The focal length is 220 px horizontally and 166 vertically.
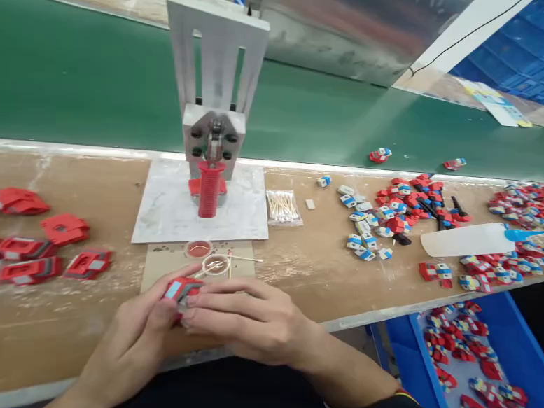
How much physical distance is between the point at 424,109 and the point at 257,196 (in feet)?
4.164

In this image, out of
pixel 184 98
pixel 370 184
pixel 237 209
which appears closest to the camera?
pixel 184 98

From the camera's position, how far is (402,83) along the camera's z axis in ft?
3.520

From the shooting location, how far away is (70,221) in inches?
12.87

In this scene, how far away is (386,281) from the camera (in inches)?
16.67

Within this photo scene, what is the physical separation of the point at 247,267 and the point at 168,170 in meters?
0.254

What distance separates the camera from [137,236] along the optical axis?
342 millimetres

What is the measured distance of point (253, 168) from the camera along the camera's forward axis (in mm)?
449

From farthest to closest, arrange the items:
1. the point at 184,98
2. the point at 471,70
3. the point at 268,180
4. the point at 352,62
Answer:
the point at 471,70 > the point at 352,62 > the point at 268,180 > the point at 184,98

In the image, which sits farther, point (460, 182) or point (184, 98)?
point (460, 182)

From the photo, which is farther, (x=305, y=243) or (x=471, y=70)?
(x=471, y=70)

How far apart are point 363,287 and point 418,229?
0.825 ft

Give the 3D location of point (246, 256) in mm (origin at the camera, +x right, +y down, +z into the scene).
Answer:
(-41, 116, 374)

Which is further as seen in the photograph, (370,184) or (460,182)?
(460,182)

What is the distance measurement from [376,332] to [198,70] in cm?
80.1

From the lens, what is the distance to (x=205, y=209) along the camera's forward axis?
0.838 ft

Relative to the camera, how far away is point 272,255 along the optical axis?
389mm

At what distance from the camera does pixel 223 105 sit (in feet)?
0.756

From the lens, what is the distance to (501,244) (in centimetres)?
35.6

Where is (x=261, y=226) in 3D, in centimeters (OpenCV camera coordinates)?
(-1.6, 5.2, 38.9)

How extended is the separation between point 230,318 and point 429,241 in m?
0.490

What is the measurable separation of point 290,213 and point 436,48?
1482 mm

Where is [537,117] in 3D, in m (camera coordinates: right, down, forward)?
(1.998, -0.862, 1.432)
